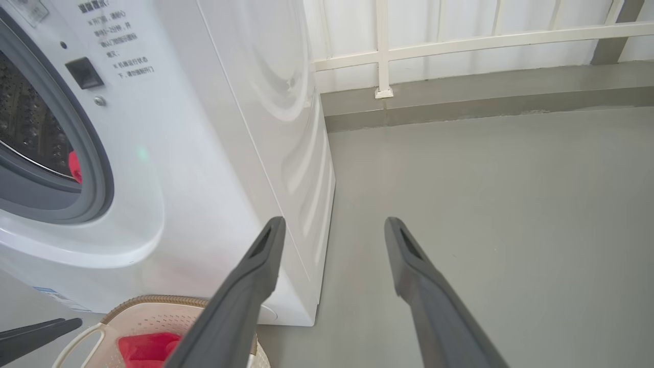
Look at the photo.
Locate the machine with one point. (204,153)
Any idea how far the spot at pixel (168,49) is from the low kerb @ (422,101) in mm? Digits only. 1003
Less than 250 mm from the camera: is that where the basket is? No.
